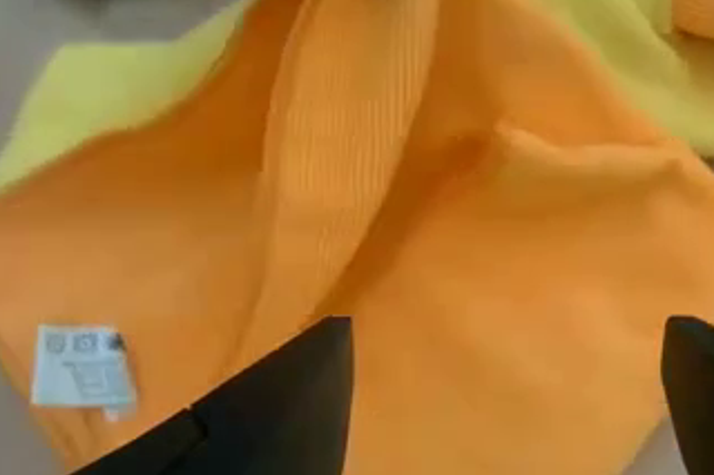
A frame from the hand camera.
Straight-line range from the fingertips to the white label at [81, 369]: 14.5 cm.
